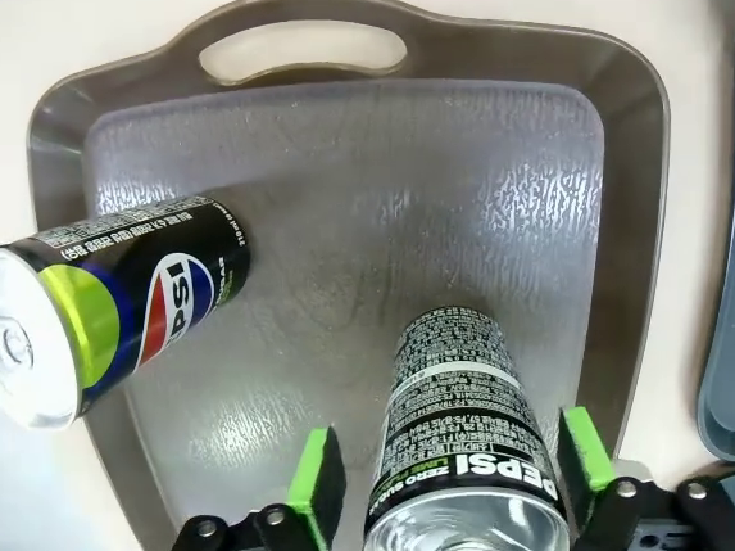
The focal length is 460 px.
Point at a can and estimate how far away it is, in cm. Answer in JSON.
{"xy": [466, 514], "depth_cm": 9.9}
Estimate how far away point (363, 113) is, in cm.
17.4
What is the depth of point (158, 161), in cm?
18.1
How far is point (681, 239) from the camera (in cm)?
19.0
